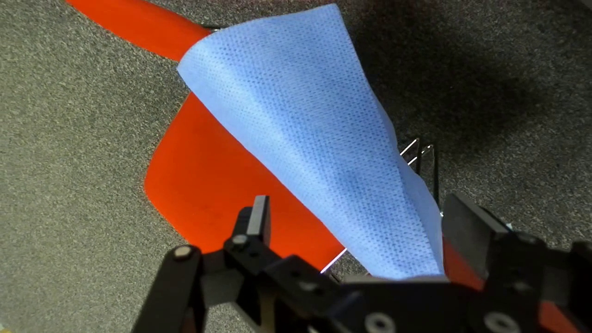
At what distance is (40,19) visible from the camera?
1268 mm

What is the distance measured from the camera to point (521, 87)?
80.3 centimetres

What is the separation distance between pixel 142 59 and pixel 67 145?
615 millimetres

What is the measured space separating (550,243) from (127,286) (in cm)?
175.3

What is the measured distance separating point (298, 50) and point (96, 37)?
4.189 ft

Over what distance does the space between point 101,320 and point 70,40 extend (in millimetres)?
1470

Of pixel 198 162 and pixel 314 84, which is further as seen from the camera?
pixel 198 162

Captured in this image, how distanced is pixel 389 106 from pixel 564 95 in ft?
1.349

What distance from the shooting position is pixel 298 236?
624 mm

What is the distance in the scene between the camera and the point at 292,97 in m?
0.236

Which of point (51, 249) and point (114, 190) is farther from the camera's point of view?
point (51, 249)

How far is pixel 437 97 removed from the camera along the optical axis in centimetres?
87.4

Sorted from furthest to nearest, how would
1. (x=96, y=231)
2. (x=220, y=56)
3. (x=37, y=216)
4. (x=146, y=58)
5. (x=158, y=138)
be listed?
(x=37, y=216)
(x=96, y=231)
(x=158, y=138)
(x=146, y=58)
(x=220, y=56)

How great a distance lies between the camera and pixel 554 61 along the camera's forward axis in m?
0.766

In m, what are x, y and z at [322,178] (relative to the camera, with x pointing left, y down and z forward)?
(-0.023, 0.009, 0.235)

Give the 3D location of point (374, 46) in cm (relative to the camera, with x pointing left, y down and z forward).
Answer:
(-23.3, -33.6, 88.9)

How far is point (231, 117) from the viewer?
0.255 metres

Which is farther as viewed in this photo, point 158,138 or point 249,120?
point 158,138

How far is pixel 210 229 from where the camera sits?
0.695 m

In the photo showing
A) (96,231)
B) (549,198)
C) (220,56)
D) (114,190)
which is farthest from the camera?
(96,231)

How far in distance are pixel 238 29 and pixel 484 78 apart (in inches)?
31.88

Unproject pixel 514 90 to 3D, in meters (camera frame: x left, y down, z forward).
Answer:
(-0.571, -0.194, 0.810)

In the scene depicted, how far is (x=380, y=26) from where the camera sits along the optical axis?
0.869 metres
